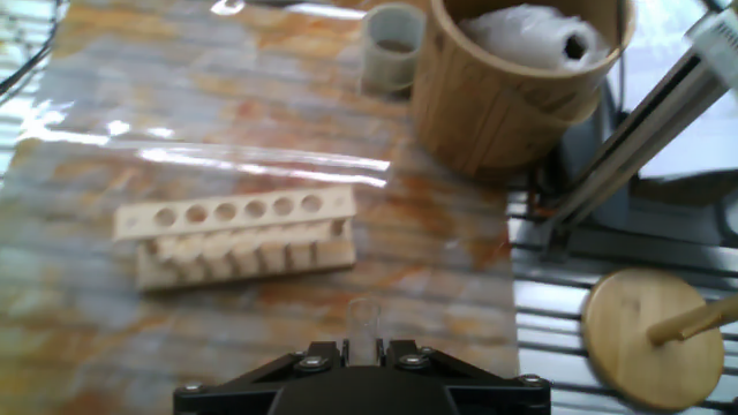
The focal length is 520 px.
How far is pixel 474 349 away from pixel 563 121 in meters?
0.262

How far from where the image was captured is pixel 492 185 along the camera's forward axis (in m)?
0.659

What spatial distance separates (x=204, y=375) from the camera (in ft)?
1.783

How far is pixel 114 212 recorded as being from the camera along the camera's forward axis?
60.1 cm

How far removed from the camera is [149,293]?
57.0cm

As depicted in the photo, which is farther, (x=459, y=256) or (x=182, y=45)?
(x=182, y=45)

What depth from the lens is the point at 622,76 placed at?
58.2 cm

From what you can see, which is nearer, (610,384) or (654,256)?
(610,384)

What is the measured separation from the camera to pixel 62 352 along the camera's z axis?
54.0 cm

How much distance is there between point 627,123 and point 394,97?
301 millimetres

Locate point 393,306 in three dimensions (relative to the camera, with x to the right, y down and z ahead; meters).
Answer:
(0.024, 0.117, 0.588)

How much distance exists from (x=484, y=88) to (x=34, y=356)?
527 mm

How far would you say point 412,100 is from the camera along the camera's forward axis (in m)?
0.655

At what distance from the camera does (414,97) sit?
63.9cm

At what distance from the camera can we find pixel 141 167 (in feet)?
2.054

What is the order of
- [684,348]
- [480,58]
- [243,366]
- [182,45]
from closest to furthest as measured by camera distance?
1. [480,58]
2. [243,366]
3. [684,348]
4. [182,45]

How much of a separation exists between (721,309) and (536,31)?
30.0cm

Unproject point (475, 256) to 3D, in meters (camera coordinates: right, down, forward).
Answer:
(0.123, 0.064, 0.620)

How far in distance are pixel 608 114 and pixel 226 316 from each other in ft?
1.675

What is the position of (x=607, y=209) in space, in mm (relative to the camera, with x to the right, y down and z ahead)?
(292, 8, 651)

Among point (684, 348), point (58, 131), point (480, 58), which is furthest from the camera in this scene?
point (58, 131)

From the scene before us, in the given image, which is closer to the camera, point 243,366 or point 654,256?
point 243,366

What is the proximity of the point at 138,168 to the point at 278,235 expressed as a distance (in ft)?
0.638
